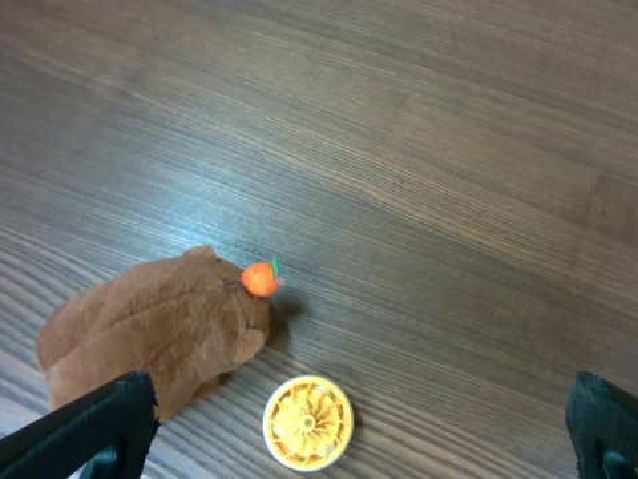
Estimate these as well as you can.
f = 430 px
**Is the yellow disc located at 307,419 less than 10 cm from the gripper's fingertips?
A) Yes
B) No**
B

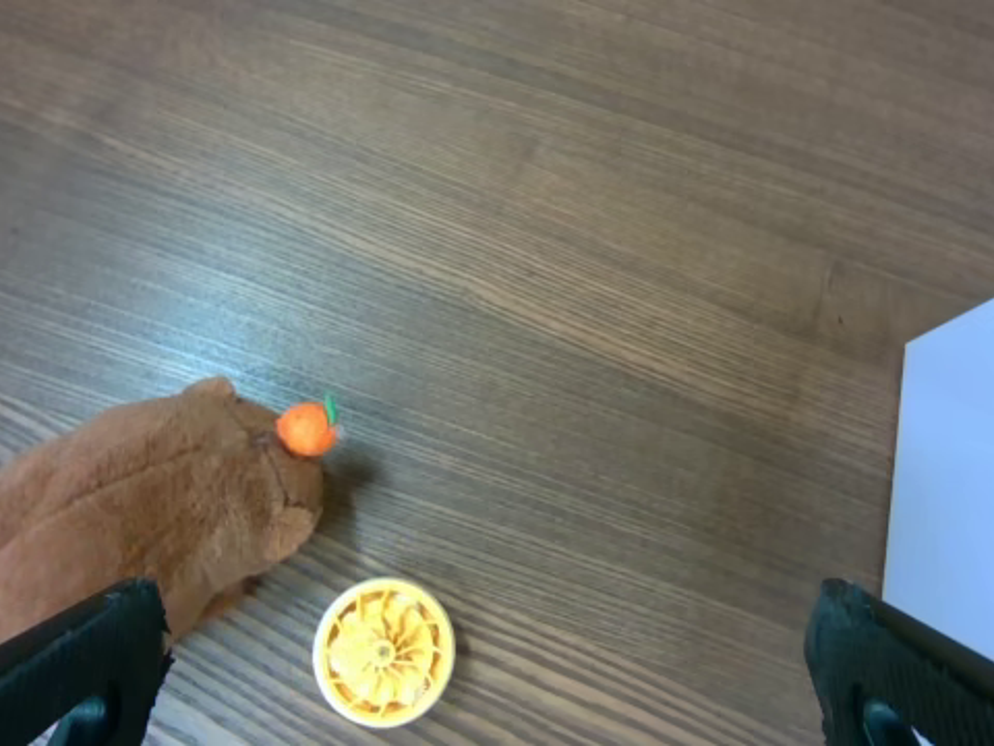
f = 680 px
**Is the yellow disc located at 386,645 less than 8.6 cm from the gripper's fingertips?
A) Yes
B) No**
B

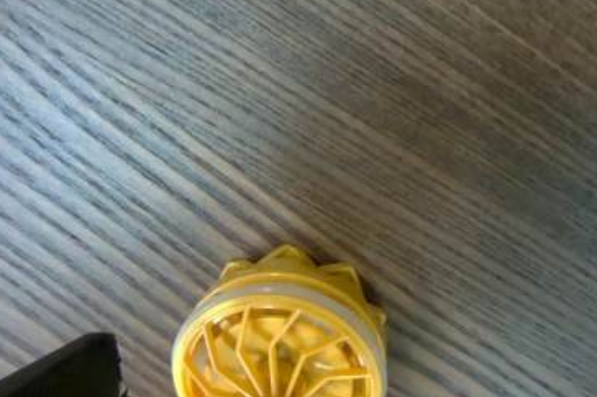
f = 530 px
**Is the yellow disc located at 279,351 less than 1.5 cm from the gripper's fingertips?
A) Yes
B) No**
B

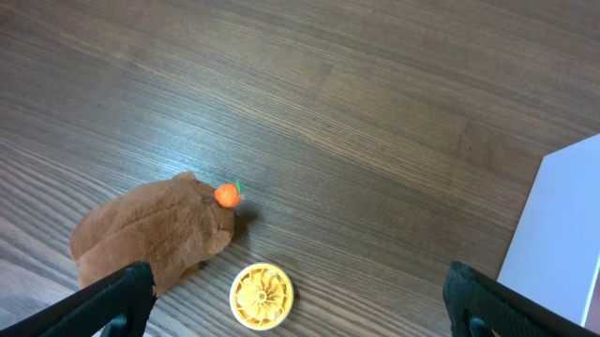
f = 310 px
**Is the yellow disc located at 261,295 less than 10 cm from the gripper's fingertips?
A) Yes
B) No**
B

